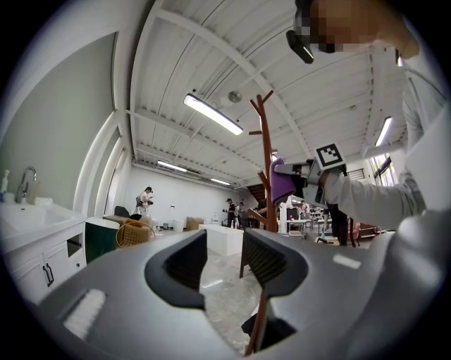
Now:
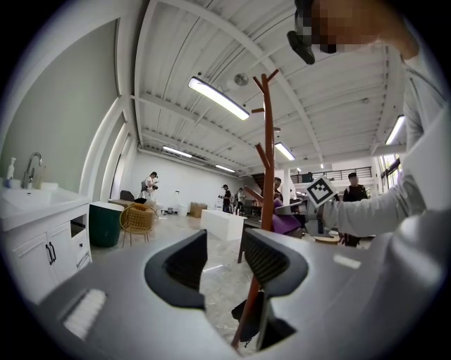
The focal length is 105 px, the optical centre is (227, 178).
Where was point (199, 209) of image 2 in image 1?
[196, 224]
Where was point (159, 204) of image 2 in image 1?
[155, 219]
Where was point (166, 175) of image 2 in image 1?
[161, 190]
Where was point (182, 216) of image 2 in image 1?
[178, 232]
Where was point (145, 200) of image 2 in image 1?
[140, 216]
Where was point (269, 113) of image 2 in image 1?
[267, 137]
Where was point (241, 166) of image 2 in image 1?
[236, 179]
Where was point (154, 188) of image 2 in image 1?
[149, 203]
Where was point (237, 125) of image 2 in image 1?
[231, 140]
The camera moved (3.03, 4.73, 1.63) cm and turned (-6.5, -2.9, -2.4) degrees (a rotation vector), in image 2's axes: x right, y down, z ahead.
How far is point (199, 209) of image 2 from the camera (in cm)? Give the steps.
Same point in image 1: (196, 224)
Lens distortion: small
Corrected for the turn = (196, 224) rotated by (6.5, 2.9, 2.4) degrees = (201, 209)
Shift in x = 201 - 199 = 2 px, too small to triangulate
Estimated depth ≈ 452.5 cm
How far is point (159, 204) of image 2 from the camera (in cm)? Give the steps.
Same point in image 1: (155, 219)
Lens distortion: too large to triangulate
Estimated depth ≈ 395.7 cm
